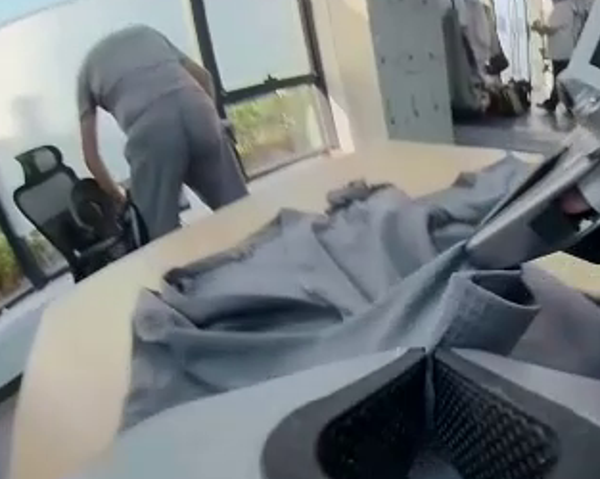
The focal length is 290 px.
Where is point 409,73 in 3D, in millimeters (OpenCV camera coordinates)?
(733, -1252, 1848)

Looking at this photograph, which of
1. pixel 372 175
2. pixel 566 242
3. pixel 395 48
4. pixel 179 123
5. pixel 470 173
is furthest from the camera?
pixel 395 48

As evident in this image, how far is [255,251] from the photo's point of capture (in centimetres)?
48.3

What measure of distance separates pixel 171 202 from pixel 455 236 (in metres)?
1.189

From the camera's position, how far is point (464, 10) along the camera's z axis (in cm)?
207.1

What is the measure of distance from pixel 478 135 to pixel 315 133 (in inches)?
63.52

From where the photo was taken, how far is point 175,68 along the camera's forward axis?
3.644ft

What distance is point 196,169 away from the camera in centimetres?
126.8

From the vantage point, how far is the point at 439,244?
278 mm

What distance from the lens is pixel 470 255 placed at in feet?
0.458

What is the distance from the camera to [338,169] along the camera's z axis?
75.0 cm

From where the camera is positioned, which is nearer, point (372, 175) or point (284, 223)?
point (284, 223)

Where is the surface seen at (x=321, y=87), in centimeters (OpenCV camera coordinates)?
(11.1, -130.4, 235.8)

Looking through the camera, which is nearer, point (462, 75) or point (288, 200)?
point (288, 200)

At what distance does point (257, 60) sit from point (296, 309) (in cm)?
233.5

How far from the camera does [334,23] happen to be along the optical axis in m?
1.873

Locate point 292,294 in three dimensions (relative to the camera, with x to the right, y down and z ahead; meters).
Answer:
(-0.009, 0.058, 0.321)

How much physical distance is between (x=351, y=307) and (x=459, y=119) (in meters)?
3.182

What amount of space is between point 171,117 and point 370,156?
0.809 m

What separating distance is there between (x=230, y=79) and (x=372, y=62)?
105.8 centimetres

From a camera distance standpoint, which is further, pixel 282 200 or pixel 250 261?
pixel 282 200

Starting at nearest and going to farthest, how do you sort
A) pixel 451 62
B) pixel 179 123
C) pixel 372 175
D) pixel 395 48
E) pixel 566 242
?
pixel 566 242 < pixel 372 175 < pixel 179 123 < pixel 395 48 < pixel 451 62

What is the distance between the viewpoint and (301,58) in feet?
7.328
